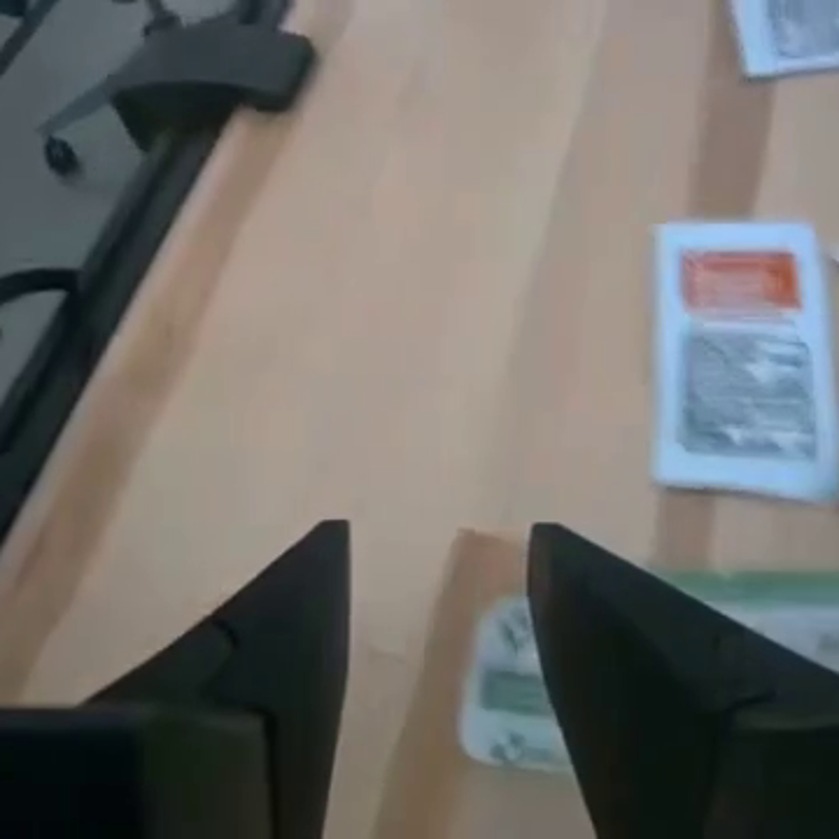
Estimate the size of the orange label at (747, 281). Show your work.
Physical size ≈ 2.1 cm
Edges: (684, 281), (795, 281)
Size in pixels = 795 - 684 = 111 px
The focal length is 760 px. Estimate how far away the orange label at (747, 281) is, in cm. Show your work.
Depth = focal length · physical size / size in pixels = 760 · 2.1 / 111 = 14.4 cm
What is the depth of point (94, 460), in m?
0.172
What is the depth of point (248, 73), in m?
0.214
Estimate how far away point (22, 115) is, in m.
1.754
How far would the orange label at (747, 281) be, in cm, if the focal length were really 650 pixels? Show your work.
Depth = focal length · physical size / size in pixels = 650 · 2.1 / 111 = 12.3 cm
